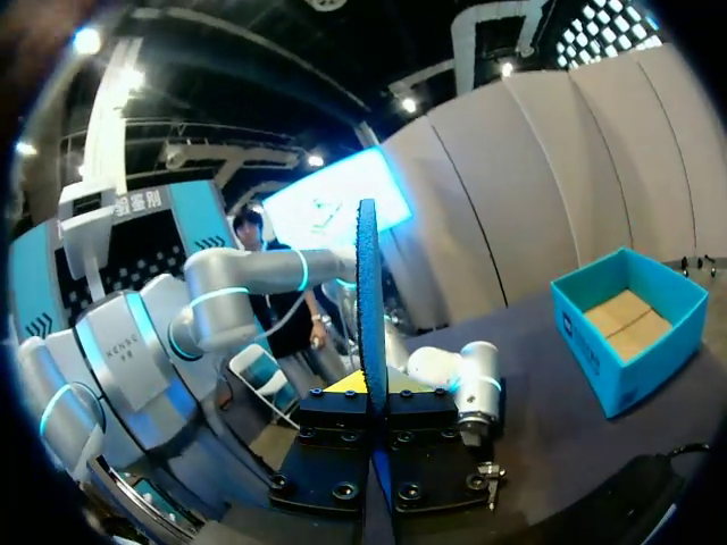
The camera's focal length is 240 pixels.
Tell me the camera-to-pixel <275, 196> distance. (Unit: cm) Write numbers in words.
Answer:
one hundred sixty-nine centimetres
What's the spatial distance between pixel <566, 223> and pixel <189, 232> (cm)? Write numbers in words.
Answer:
three hundred thirty-two centimetres
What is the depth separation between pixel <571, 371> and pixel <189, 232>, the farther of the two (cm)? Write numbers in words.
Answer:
one hundred forty-six centimetres
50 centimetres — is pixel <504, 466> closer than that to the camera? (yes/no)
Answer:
yes
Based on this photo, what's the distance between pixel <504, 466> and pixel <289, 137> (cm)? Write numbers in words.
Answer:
six hundred seven centimetres
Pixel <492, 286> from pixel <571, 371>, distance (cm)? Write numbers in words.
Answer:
one hundred fifty-one centimetres
